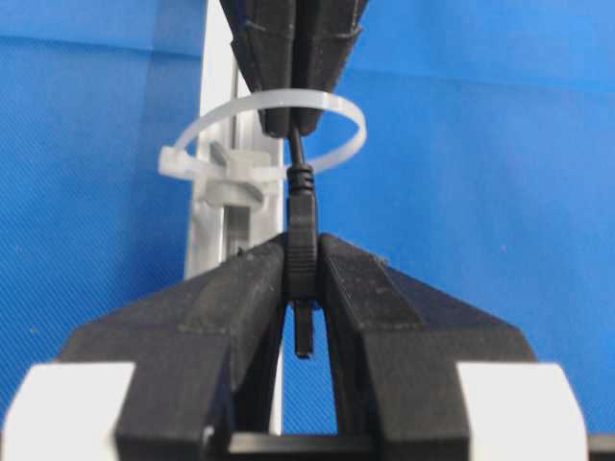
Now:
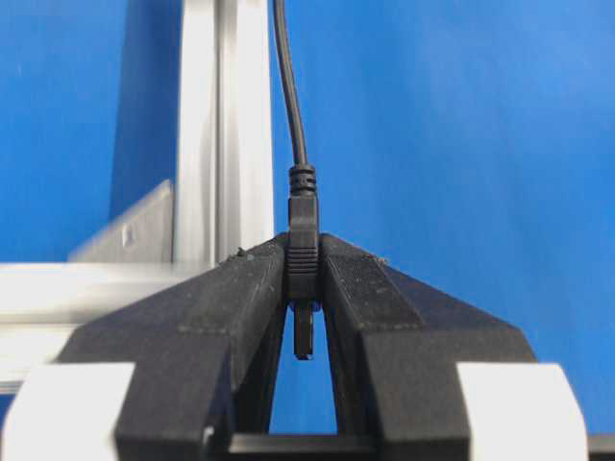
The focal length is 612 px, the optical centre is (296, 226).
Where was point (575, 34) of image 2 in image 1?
out of view
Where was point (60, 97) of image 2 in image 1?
hidden
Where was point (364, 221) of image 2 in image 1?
out of view
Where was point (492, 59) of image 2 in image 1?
[554, 318]
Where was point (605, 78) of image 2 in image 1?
out of view
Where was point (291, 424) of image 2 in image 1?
out of view
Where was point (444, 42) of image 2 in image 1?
[496, 298]
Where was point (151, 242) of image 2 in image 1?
out of view
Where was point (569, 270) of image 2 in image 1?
out of view
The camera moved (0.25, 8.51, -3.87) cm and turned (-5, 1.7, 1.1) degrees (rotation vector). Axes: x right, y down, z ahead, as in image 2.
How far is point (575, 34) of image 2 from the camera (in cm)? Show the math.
In image 1: out of view, so can't triangulate
Estimated depth ≈ 28.0 cm
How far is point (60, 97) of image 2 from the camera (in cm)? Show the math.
In image 1: hidden, so can't triangulate
Estimated depth ≈ 22.1 cm
